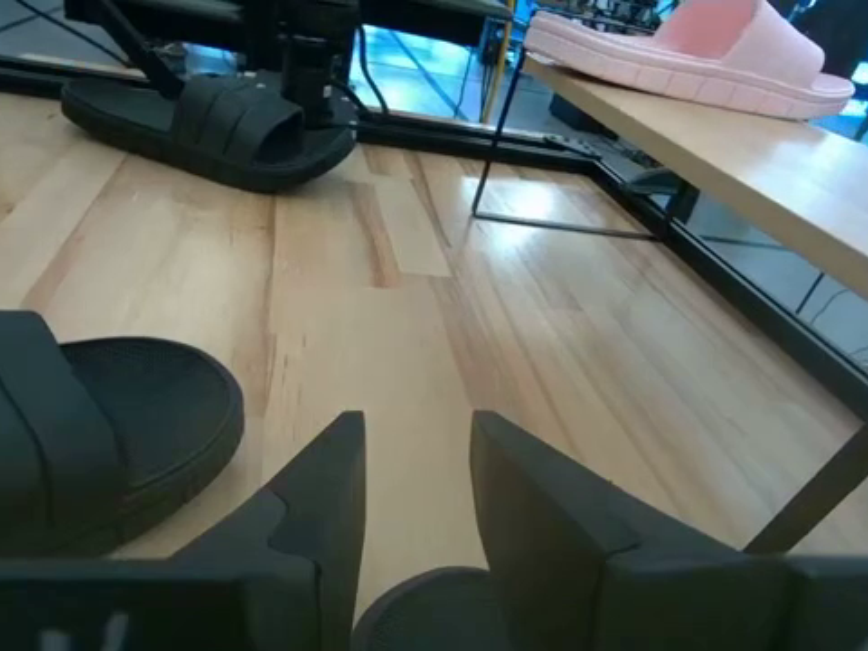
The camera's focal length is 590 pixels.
width across the black slide at (226, 134): 8.7 centimeters
sensor-to-black slide at (226, 134) distance: 49.1 centimeters
sensor-to-pink slide at (722, 69) distance: 37.8 centimeters
